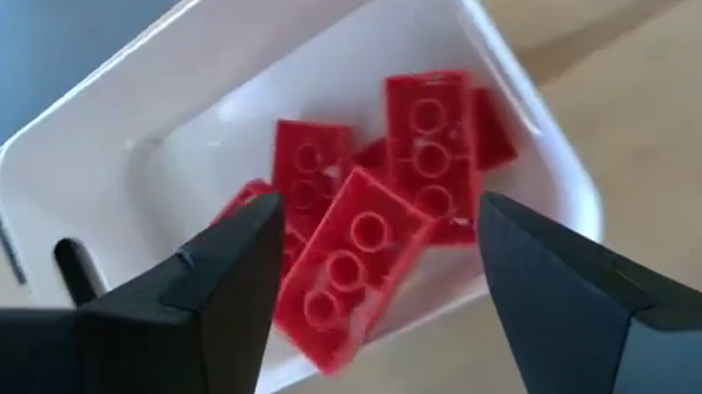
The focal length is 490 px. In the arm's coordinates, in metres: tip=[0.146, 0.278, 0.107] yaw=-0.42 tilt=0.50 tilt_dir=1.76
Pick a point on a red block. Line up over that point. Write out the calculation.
Red block: pixel (366, 245)
Going straight down, the gripper lands at: (431, 194)
Error right in the picture ≈ -0.019 m
Error up in the picture ≈ -0.016 m
Picture right, in the arm's axes = (cos(yaw), sin(yaw)) = (cos(-0.42), sin(-0.42)) = (0.913, -0.408)
Picture up, in the arm's axes = (-sin(yaw), cos(yaw)) = (0.408, 0.913)
Move = error right * picture right + error up * picture up = -0.019 * (0.913, -0.408) + (-0.016) * (0.408, 0.913) = (-0.024, -0.007) m
Target = tip + move = (0.146, 0.278) + (-0.024, -0.007) = (0.122, 0.271) m
Length of the move = sqrt((-0.024)^2 + (-0.007)^2) = 0.025 m
Already lined up (within 0.02 m)? 0.025 >= 0.02, so no
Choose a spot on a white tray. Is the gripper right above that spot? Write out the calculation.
White tray: pixel (346, 9)
Going straight down, the gripper lands at: (431, 194)
Error right in the picture ≈ -0.044 m
Error up in the picture ≈ 0.083 m
Picture right, in the arm's axes = (cos(yaw), sin(yaw)) = (cos(-0.42), sin(-0.42)) = (0.913, -0.408)
Picture up, in the arm's axes = (-sin(yaw), cos(yaw)) = (0.408, 0.913)
Move = error right * picture right + error up * picture up = -0.044 * (0.913, -0.408) + 0.083 * (0.408, 0.913) = (-0.006, 0.094) m
Target = tip + move = (0.146, 0.278) + (-0.006, 0.094) = (0.140, 0.372) m
Length of the move = sqrt((-0.006)^2 + 0.094^2) = 0.094 m
Lined up (within 0.02 m)? 0.094 >= 0.02, so no
